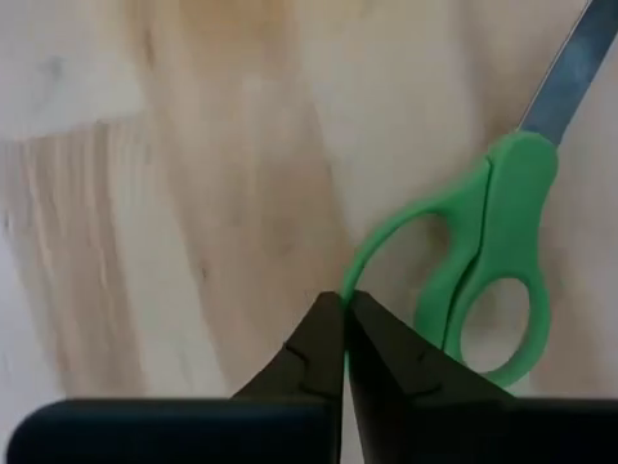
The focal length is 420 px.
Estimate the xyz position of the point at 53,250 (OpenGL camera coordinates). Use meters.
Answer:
(-0.068, -0.005, -0.110)

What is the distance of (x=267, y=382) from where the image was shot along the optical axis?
0.201ft

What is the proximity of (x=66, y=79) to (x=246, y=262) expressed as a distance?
6.7 centimetres

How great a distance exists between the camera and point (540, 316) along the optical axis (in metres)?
0.117

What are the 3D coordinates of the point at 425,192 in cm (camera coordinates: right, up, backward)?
(3.3, 1.1, -11.8)

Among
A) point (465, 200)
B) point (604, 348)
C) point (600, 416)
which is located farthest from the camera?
point (604, 348)

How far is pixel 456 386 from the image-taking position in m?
0.060

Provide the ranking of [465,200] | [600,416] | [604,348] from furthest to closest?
[604,348]
[465,200]
[600,416]

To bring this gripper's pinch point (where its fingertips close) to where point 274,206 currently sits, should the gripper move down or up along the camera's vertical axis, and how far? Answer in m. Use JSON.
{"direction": "up", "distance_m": 0.027}

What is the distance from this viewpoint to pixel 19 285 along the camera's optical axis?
0.361 feet

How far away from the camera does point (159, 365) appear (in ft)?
0.380

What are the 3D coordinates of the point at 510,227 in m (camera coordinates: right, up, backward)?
(0.053, 0.001, -0.109)

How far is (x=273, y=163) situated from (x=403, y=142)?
37mm

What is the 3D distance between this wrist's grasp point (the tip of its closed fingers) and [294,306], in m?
0.016

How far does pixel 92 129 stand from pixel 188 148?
2.5 cm

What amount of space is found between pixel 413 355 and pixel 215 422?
45 mm

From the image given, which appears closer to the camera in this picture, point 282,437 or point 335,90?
point 282,437

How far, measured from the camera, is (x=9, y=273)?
10.9 cm

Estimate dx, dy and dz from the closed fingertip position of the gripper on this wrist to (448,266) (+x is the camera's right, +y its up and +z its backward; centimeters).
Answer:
(2.8, 1.1, -0.2)

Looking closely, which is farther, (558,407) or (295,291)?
(295,291)

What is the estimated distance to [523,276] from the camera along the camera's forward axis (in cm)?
11.3

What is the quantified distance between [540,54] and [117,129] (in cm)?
11.9

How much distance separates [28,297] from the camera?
11.0cm

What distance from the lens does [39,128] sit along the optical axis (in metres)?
0.108

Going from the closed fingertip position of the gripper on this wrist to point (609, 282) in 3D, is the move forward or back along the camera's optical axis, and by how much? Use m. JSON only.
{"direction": "forward", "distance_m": 0.018}

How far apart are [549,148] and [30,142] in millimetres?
135

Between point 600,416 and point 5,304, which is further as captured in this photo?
point 5,304
